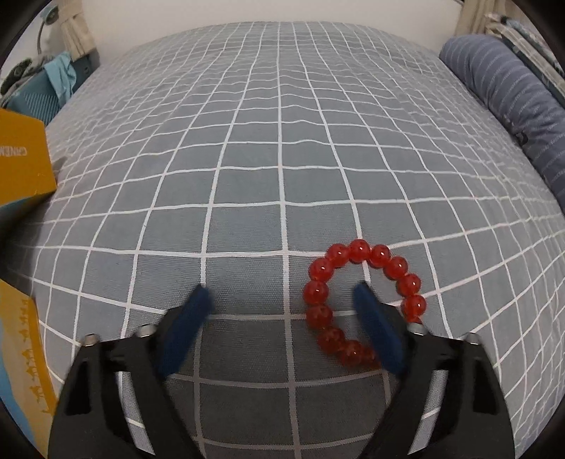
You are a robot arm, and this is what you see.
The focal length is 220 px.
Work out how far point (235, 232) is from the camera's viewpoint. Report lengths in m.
0.131
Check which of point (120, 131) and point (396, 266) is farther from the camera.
point (120, 131)
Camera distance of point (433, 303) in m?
0.104
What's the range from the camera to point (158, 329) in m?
0.067
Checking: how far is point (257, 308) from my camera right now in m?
0.107
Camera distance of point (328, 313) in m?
0.101
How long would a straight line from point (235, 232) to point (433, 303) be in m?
0.132
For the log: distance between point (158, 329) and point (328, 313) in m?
0.078
